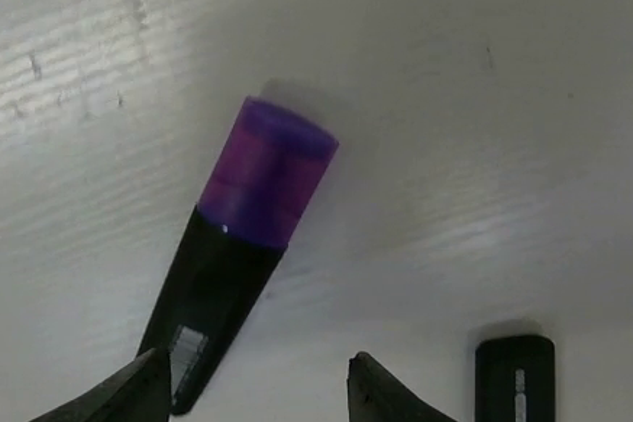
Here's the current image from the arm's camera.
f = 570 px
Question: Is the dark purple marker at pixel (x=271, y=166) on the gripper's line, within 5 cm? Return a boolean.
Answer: True

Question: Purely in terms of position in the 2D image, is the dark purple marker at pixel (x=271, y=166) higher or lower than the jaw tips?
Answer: In the 2D image, the dark purple marker at pixel (x=271, y=166) appears higher than the jaw tips.

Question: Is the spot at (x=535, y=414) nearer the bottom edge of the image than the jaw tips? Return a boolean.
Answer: True.

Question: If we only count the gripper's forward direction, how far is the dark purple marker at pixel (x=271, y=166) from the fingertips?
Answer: Counting only the direction the gripper points, the dark purple marker at pixel (x=271, y=166) is ahead of the jaw tips by 3.2 cm.

